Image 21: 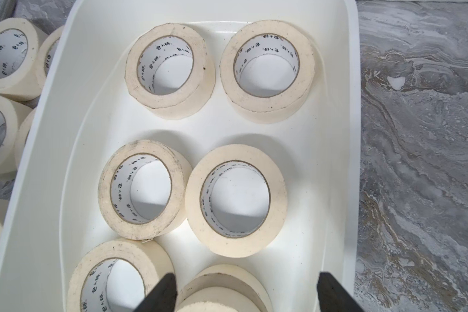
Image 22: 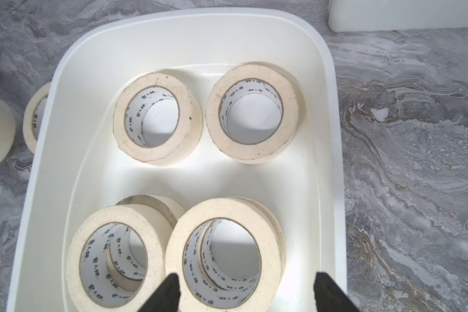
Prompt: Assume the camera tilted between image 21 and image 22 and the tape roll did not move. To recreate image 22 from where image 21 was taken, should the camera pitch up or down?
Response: up

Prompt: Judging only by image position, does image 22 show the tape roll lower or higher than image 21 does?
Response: lower

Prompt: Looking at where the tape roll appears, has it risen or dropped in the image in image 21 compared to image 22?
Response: risen

